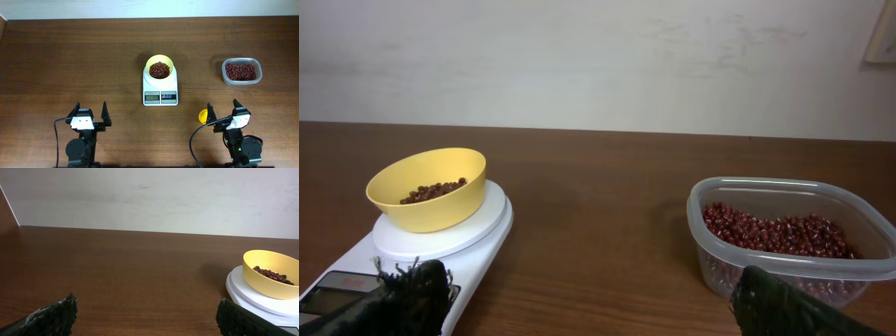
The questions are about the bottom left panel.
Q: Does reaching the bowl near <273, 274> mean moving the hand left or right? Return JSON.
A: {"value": "right"}
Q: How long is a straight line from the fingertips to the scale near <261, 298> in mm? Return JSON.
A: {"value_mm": 288}
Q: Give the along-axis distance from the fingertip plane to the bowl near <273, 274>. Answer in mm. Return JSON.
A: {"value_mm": 205}
